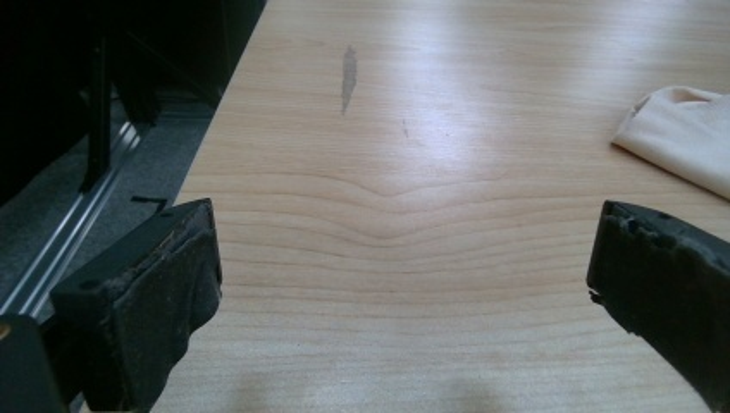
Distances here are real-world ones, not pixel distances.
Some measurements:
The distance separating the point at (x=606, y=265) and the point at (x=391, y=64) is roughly 21.1cm.
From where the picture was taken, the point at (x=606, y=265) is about 8.3cm away.
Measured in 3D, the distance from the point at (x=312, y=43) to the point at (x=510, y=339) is 23.6cm.
